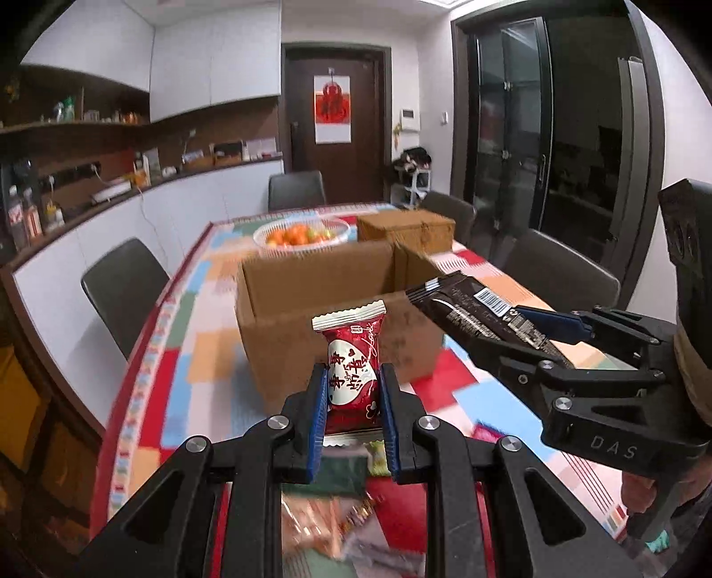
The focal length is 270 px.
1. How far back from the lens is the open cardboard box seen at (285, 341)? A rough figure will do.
Approximately 0.25 meters
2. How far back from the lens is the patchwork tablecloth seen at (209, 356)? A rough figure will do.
Approximately 0.40 meters
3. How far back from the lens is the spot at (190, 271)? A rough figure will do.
Approximately 0.67 meters
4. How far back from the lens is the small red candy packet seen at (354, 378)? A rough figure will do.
Approximately 0.11 meters
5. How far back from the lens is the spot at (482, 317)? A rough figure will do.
Approximately 0.15 meters
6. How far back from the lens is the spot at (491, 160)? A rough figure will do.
Approximately 1.55 meters
